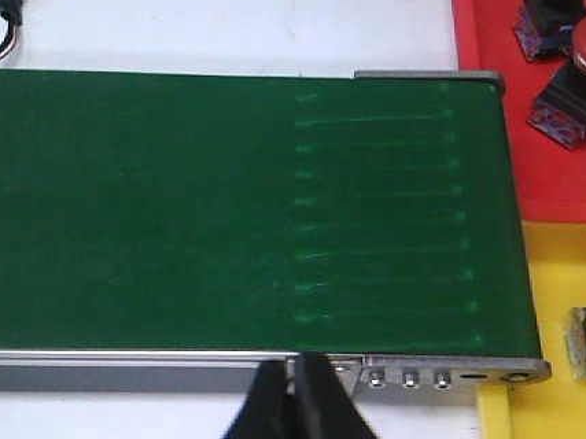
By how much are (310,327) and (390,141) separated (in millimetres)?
104

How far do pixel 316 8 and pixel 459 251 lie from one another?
0.231m

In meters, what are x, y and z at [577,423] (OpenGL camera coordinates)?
(0.142, -0.102, -0.339)

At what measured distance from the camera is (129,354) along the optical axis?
0.286 meters

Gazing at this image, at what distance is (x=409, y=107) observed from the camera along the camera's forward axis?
344 millimetres

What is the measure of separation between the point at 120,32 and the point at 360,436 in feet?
1.367

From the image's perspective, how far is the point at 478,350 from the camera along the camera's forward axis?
0.288 meters

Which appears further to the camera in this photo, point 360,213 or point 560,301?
point 560,301

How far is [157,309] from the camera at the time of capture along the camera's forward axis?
0.294 metres

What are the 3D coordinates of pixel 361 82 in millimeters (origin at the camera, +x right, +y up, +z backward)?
(35, 71, -350)

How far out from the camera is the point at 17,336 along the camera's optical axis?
287 mm

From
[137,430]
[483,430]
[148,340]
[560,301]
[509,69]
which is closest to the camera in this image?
[148,340]

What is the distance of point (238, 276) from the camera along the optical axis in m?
0.302

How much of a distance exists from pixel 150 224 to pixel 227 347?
0.069m

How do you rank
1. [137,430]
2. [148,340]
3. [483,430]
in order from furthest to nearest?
[137,430] → [483,430] → [148,340]

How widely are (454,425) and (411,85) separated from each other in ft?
0.572

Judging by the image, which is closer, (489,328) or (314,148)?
(489,328)

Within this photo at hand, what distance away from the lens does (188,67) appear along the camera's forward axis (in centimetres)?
44.1

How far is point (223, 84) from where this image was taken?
0.349m

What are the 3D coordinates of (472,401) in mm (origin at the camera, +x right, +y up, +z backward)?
(92, -93, -346)

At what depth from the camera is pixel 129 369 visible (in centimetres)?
29.7

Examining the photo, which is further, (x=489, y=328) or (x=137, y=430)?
(x=137, y=430)

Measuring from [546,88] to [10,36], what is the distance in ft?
1.102
